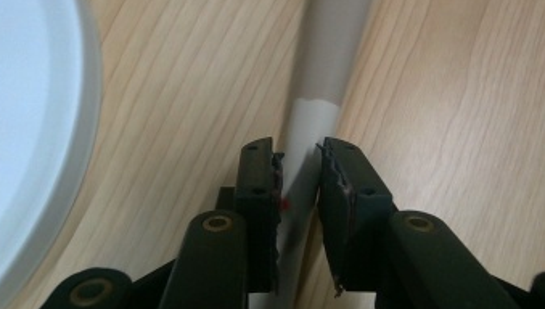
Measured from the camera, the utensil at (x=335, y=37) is ten centimetres away.
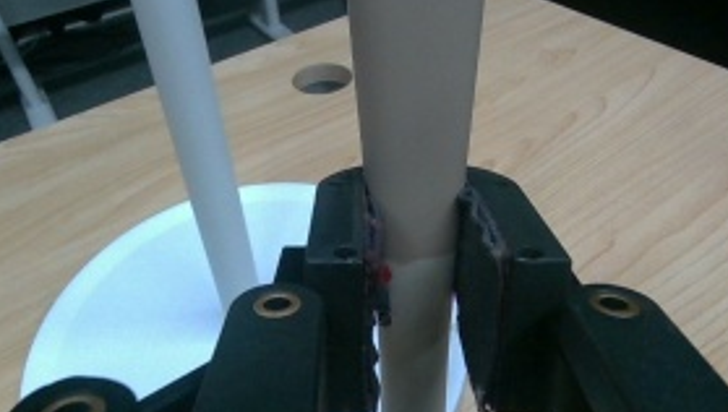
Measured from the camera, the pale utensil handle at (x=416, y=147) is nine centimetres away.
